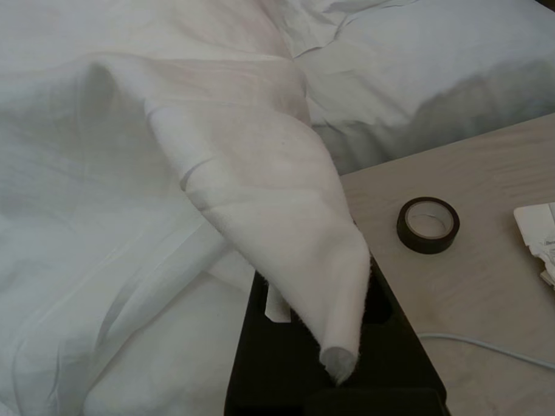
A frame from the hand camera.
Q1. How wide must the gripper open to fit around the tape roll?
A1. 5.4 centimetres.

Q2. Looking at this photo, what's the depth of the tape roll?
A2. 39.0 centimetres.

